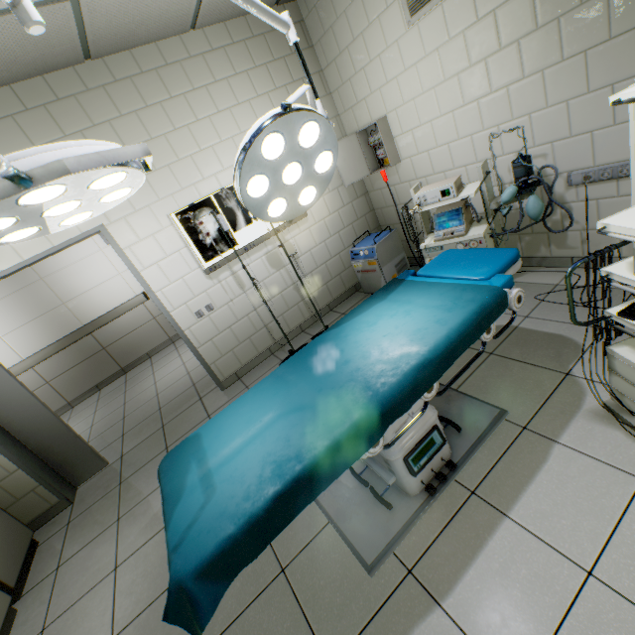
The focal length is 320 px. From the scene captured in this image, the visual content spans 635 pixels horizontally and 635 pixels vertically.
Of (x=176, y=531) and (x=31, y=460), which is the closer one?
(x=176, y=531)

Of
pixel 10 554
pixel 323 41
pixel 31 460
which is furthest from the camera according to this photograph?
pixel 323 41

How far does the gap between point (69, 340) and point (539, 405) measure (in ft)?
22.1

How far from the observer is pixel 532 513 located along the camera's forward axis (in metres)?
1.48

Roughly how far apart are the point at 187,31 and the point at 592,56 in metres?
3.34

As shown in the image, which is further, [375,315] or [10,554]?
[10,554]

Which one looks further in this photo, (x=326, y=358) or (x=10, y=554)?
(x=10, y=554)

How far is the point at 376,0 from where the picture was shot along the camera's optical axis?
2861 millimetres

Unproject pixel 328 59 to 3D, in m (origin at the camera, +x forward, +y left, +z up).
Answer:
(3.62, -0.13, 2.95)

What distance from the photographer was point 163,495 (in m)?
1.35

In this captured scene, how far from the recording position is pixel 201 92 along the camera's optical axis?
3201 millimetres

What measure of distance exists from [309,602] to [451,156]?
12.0 ft

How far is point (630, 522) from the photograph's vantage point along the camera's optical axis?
1311 mm

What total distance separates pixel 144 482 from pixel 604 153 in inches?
182

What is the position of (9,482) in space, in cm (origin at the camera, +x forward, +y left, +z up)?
(294, 285, -153)

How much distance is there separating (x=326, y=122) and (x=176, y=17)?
238cm

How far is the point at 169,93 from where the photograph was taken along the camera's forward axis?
3066 mm

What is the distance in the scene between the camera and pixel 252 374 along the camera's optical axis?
3.83 metres

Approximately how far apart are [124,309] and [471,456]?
612 cm

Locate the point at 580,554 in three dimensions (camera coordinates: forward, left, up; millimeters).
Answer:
(1296, -1075, -966)

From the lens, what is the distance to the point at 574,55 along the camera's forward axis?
2.10m

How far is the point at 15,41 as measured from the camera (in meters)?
2.16

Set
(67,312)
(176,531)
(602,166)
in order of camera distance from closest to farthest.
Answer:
(176,531), (602,166), (67,312)
